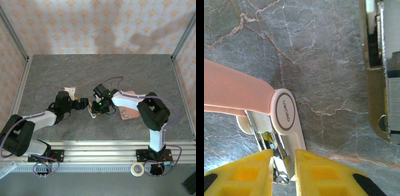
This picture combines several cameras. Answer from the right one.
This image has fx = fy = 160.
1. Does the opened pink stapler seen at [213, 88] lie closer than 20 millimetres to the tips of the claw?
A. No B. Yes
A
